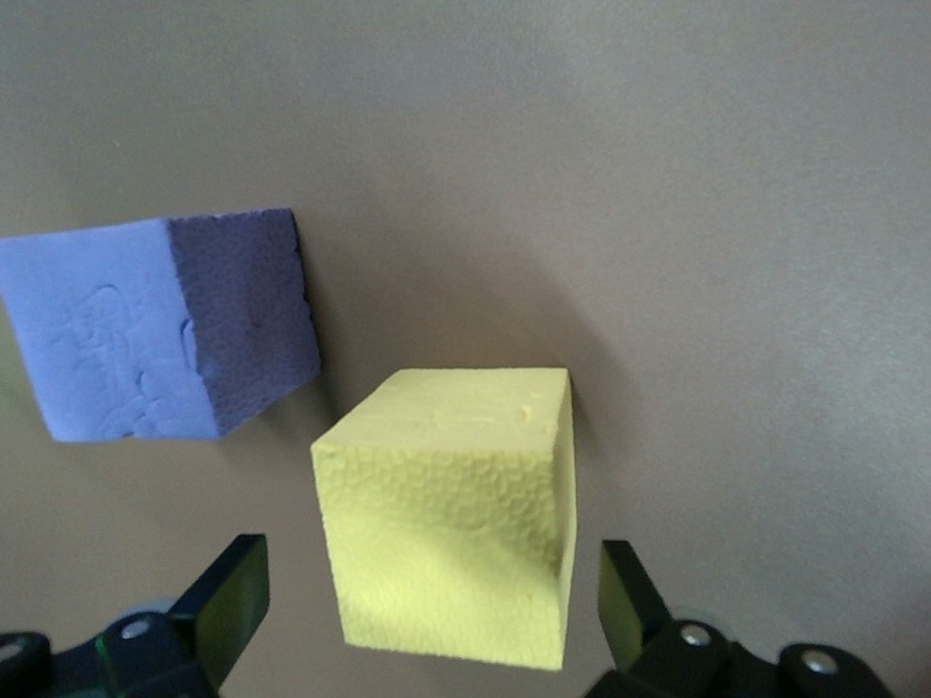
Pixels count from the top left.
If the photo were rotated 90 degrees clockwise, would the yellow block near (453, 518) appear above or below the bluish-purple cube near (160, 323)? below
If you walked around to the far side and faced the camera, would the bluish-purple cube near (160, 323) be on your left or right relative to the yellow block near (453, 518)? right
